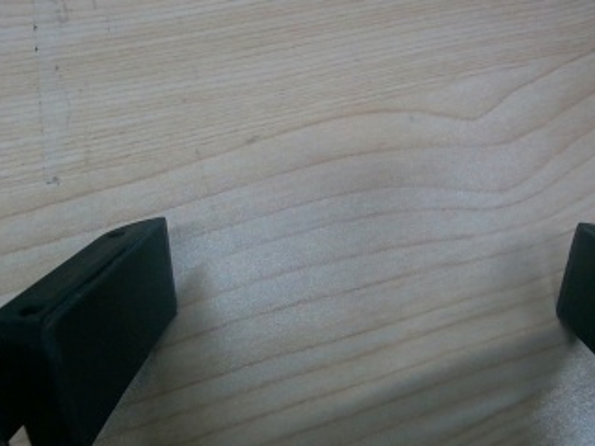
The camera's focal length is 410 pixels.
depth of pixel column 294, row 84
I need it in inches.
5

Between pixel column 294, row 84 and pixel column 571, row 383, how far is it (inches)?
4

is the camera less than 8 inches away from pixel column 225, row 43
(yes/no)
Yes.

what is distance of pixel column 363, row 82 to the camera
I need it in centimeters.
13

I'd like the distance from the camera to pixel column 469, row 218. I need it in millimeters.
106

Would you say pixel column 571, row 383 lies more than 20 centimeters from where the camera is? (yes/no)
No.

